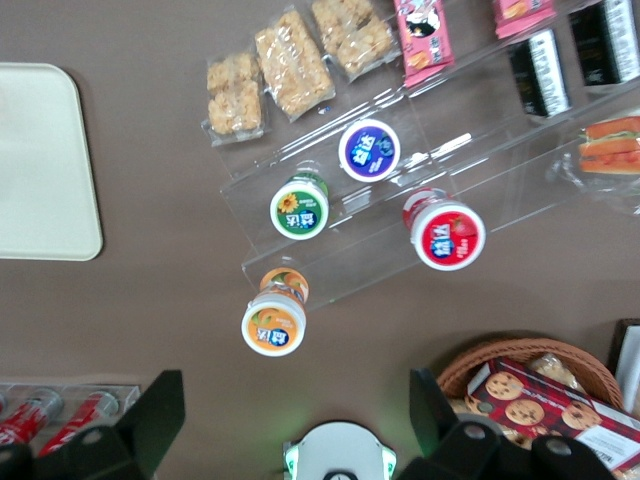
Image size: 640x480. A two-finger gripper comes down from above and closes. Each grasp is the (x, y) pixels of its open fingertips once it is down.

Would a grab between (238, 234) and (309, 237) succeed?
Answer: No

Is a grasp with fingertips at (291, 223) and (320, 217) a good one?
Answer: No

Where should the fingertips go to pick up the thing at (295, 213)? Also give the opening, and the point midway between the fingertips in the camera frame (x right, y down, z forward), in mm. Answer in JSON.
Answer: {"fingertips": [[267, 189], [336, 219]], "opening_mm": 75, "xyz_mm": [-22, -37, 390]}

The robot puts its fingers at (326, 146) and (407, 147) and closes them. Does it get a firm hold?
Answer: Yes

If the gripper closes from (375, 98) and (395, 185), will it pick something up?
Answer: Yes

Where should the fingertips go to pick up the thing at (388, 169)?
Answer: [[337, 175], [398, 121]]

